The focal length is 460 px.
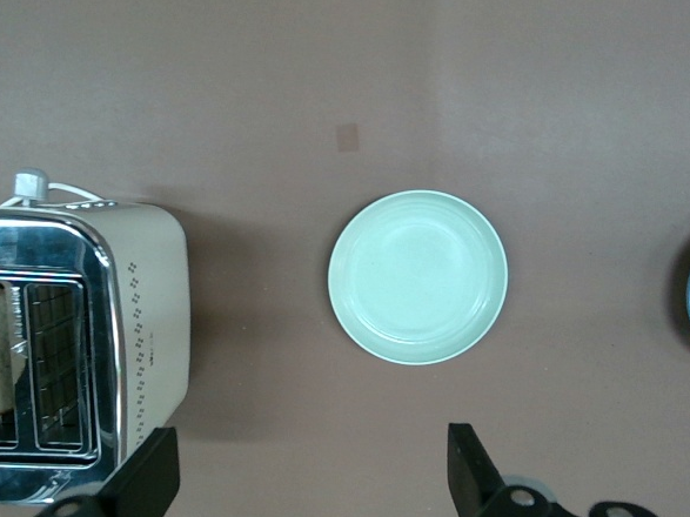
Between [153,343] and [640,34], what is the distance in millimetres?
590

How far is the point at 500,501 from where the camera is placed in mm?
104

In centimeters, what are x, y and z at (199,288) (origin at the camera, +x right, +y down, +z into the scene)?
(-17.0, 3.5, 53.0)

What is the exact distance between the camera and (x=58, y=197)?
0.511 meters

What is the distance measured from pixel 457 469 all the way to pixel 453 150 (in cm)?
42.2

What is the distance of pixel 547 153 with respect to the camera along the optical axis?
0.506m

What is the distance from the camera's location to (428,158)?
50.7 cm

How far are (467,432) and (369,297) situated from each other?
38.5cm

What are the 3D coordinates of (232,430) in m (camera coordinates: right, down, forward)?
(-0.140, 0.213, 0.559)

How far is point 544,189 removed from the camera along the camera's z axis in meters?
0.513

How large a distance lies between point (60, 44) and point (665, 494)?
2.934 ft

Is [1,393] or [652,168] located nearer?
[1,393]

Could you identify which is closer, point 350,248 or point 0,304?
point 0,304

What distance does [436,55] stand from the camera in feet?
1.607

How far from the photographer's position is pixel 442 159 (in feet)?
1.664

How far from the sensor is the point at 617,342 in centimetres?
54.1

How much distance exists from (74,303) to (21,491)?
0.570 ft

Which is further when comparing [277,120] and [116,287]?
[277,120]

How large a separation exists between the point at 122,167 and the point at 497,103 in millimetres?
421

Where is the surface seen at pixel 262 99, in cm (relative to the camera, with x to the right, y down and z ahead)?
(-9.0, -17.3, 49.7)

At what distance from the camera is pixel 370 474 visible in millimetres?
569
